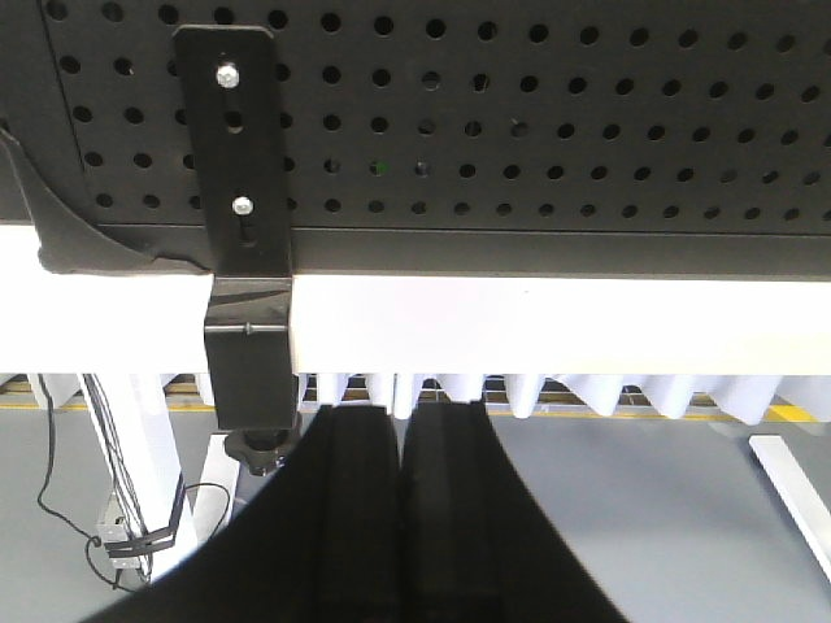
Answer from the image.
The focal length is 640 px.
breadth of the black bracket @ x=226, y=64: 30 mm
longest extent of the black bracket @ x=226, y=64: 151 mm
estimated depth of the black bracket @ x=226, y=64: 206 mm
